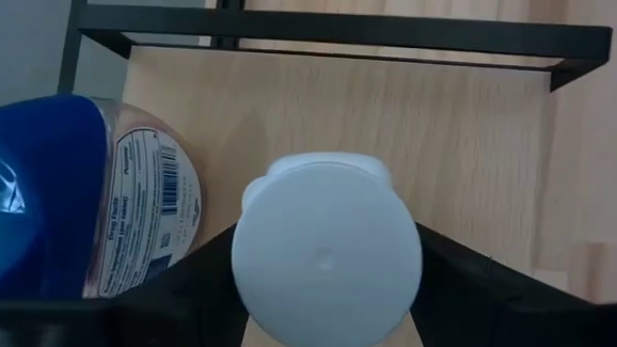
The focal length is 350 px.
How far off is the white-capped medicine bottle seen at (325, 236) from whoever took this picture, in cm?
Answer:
7.0 cm.
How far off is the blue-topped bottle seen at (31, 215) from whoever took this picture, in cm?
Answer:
7.2 cm.
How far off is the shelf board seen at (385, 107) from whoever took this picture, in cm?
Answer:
14.7 cm.
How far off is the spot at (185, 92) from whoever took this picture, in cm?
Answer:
16.0 cm.
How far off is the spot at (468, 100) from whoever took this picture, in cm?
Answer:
14.3 cm.
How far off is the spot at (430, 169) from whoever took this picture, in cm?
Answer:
14.3 cm.
